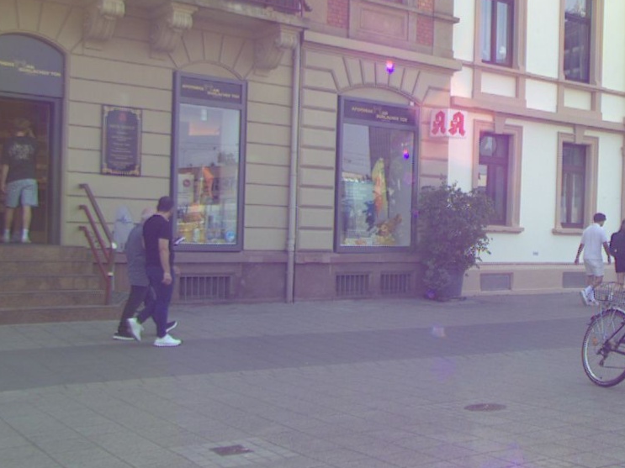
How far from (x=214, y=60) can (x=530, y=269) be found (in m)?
8.08

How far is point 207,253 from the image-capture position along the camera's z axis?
13737 millimetres

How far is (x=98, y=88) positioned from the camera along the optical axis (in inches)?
508

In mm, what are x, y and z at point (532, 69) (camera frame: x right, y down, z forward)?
(4754, -3417, 17569)

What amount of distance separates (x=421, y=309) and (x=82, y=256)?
536 cm

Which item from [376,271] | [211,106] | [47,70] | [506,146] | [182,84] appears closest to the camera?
[47,70]

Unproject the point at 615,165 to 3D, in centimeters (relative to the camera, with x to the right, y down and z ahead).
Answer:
(723, -157, 1922)

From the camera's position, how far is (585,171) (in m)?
19.0

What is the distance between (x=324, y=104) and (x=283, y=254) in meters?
2.66

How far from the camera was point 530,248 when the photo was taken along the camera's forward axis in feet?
58.3

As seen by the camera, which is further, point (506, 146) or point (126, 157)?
point (506, 146)

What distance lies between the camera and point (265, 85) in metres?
14.3

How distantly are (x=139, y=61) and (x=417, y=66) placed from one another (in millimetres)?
5353

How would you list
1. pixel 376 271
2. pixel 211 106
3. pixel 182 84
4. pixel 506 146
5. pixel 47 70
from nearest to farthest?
pixel 47 70
pixel 182 84
pixel 211 106
pixel 376 271
pixel 506 146

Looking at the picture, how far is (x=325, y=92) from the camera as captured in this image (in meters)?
14.8

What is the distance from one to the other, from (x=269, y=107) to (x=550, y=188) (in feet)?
23.4

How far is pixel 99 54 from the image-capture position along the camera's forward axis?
42.4 feet

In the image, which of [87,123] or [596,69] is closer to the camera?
[87,123]

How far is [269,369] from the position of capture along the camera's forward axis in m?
8.31

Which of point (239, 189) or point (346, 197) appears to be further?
point (346, 197)

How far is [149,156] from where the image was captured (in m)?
13.3

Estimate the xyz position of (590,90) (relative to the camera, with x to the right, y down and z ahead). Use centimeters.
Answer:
(648, -324, 1884)

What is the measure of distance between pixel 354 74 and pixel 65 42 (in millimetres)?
4951
